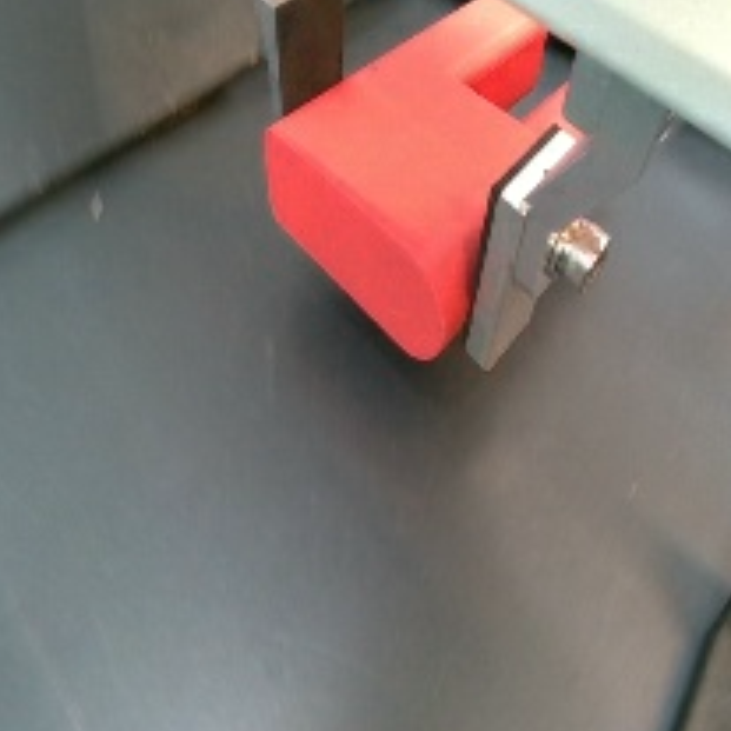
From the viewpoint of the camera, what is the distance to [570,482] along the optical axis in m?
0.14

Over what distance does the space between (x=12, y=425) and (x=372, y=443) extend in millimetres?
95

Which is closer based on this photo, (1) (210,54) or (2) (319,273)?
(2) (319,273)

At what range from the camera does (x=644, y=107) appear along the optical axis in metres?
0.09

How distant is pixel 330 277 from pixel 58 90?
0.10 m

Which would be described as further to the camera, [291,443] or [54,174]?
[54,174]

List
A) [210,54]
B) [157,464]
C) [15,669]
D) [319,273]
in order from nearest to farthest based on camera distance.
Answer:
[15,669] → [157,464] → [319,273] → [210,54]

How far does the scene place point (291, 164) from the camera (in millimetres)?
151

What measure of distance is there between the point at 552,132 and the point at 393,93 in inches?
2.38

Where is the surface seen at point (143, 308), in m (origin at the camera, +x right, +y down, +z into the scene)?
(-0.067, -0.013, 0.165)

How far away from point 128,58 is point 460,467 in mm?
157

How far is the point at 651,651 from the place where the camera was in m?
0.12

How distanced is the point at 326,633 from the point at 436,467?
4.2 cm

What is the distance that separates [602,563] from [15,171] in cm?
19.2

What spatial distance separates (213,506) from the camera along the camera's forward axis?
0.444ft

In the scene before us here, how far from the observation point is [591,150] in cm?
10.1

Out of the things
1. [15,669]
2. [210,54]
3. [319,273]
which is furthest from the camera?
[210,54]

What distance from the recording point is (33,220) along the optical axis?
0.18 m

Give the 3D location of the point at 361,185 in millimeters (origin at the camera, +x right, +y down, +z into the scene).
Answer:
(-1, -34, 140)

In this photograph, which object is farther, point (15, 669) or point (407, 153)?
point (407, 153)

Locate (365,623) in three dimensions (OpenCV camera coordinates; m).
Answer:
(0.000, 0.043, 0.123)

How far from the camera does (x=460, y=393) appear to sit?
154mm

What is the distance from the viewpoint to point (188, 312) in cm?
16.5
